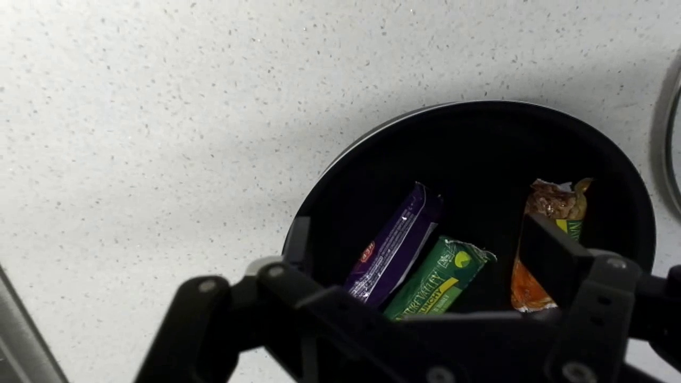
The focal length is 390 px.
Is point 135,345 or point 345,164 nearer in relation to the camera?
point 345,164

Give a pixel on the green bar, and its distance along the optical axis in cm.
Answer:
[441,277], 32.5 cm

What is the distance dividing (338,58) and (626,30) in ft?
0.692

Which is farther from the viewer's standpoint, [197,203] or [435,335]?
[197,203]

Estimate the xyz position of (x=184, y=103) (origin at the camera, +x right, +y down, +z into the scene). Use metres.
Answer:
(-0.120, -0.063, 0.291)

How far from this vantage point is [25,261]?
13.29 inches

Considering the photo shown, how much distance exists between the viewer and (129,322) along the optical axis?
366mm

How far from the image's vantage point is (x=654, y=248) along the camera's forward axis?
28.3 cm

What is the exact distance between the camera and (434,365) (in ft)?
0.234

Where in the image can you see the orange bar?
[532, 289]

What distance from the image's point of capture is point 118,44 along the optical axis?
0.901 ft

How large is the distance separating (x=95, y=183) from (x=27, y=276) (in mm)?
118

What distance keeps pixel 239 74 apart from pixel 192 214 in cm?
12.4

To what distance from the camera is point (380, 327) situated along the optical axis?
8.3 cm

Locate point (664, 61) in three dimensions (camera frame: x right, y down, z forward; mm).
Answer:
(240, -94, 291)

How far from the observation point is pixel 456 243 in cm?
32.2

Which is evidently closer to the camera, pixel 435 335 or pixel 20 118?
pixel 435 335

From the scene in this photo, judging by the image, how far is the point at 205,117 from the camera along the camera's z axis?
29.6 centimetres

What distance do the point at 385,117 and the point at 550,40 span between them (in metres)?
0.131
